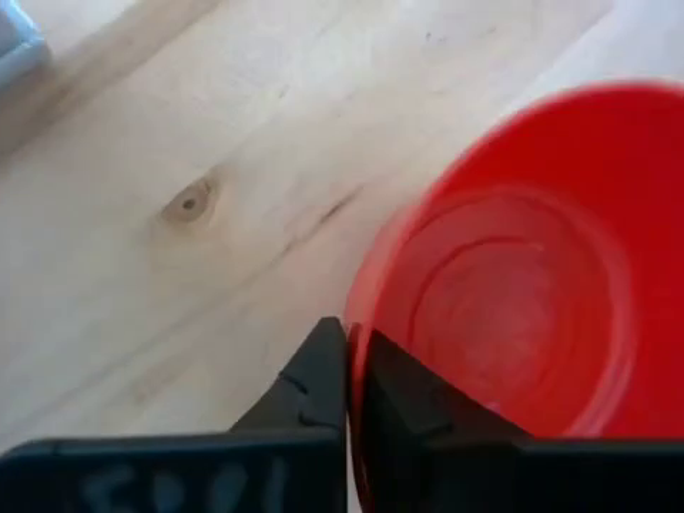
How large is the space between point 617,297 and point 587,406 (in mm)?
35

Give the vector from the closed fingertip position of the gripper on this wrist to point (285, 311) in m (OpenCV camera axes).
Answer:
(-0.019, -0.004, 0.021)

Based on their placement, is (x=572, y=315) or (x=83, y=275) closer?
(x=83, y=275)

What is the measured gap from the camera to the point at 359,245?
0.138 m

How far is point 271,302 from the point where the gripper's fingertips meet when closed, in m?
0.031

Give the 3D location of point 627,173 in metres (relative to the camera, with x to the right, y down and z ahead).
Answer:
(0.074, -0.022, 0.125)

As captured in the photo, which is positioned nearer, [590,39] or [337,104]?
[337,104]

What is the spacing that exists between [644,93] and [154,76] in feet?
0.377

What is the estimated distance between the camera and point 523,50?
0.155 m

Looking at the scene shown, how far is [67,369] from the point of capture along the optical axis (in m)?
0.112

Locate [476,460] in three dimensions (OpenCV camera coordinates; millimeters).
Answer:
(13, 20, 46)

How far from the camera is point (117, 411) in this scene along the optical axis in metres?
0.117

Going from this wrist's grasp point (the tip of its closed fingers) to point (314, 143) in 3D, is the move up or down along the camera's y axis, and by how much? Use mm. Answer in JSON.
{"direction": "up", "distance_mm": 53}

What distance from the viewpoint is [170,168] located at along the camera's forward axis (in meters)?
0.119

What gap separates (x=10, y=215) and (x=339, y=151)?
88 mm

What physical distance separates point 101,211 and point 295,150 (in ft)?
0.178

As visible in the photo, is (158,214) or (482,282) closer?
(158,214)

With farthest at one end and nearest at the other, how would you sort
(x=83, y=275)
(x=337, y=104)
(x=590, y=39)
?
(x=590, y=39)
(x=337, y=104)
(x=83, y=275)

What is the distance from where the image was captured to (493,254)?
5.55 inches

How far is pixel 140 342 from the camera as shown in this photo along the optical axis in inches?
4.65

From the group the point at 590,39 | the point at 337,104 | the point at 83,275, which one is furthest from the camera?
the point at 590,39

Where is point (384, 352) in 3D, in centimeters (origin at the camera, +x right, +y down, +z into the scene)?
(0.8, 1.8, 8.7)

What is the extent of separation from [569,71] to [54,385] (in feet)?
0.606

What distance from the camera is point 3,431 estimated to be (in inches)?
4.24

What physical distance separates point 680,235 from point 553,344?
0.045 m

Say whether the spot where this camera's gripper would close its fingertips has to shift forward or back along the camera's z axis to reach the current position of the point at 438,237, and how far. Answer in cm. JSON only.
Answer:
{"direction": "forward", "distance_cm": 2.5}

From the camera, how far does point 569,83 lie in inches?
6.37
